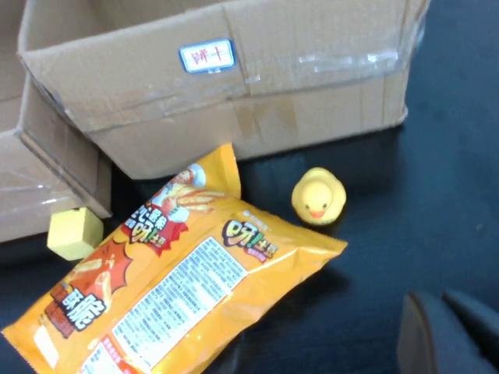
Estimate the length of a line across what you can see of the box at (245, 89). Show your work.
Actual size ≈ 29.5 cm
Endpoints: (40, 89), (405, 89)
Size in pixels = 405 − 40 = 365 px
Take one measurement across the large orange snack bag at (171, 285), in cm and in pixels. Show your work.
Actual size ≈ 13.2 cm
Endpoints: (120, 227), (224, 346)
Size in pixels = √((224 − 120)² + (346 − 227)²) = 158 px
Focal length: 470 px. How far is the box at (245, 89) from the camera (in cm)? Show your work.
Distance from the camera = focal length × actual size / size in pixels = 470 × 29.5 / 365 = 38.0 cm
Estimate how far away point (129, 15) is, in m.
0.512
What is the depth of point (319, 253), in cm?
36.1
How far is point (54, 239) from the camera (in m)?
0.441
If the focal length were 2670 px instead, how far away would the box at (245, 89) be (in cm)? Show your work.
Distance from the camera = focal length × actual size / size in pixels = 2670 × 29.5 / 365 = 215.8 cm
